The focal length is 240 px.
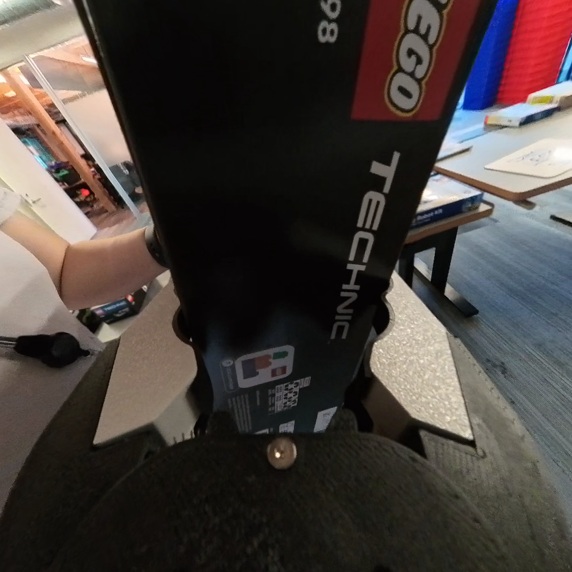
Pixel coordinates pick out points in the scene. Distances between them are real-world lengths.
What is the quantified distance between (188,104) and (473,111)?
5818mm

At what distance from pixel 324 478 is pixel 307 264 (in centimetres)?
6.1

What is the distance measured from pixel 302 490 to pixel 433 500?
24 millimetres

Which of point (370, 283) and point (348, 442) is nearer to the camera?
point (348, 442)

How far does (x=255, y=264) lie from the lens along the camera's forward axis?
0.268 ft

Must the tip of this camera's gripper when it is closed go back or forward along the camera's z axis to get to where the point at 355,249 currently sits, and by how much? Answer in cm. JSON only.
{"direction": "back", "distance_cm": 6.5}

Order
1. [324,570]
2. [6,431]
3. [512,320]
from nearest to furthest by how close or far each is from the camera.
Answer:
[324,570] → [6,431] → [512,320]

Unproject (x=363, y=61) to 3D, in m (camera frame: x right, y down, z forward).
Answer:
(0.018, -0.054, 0.058)

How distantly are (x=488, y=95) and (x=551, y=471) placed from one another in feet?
17.436

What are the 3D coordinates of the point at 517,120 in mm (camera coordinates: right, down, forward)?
(1118, -799, 1161)

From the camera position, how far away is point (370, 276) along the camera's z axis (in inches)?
3.86

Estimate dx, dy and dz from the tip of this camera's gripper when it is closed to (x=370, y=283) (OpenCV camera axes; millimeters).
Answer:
(37, 12, -53)

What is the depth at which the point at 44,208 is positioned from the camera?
374.8 cm

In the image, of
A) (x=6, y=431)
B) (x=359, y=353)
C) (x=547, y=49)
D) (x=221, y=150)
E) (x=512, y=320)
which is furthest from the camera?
(x=547, y=49)

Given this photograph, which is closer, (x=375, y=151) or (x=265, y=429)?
(x=375, y=151)

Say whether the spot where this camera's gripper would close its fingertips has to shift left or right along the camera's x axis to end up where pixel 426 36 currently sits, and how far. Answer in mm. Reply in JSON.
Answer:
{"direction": "right", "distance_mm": 36}

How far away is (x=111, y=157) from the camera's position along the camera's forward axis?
4179mm

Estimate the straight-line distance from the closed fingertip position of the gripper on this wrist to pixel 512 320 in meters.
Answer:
1.611

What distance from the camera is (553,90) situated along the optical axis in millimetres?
1225

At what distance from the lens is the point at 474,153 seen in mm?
1077

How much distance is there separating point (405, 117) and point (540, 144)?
1.441 m

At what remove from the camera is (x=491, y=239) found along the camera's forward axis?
1709 mm

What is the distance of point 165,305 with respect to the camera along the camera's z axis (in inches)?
3.89

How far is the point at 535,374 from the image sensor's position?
1040 mm

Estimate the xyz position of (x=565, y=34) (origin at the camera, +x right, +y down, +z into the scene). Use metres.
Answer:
(3.760, -3.376, 3.224)

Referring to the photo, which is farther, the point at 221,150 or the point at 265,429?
the point at 265,429

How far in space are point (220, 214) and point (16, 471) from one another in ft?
0.836
